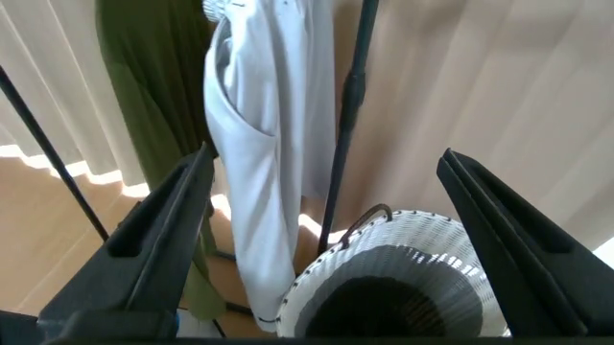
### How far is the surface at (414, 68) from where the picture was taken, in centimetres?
68.6 centimetres.

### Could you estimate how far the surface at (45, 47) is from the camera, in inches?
29.4 inches.

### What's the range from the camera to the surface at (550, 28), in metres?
0.588 metres.

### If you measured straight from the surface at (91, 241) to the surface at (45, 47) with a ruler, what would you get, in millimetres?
632 millimetres.

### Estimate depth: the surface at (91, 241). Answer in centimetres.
106.0 centimetres.

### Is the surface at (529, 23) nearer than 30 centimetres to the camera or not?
Nope.

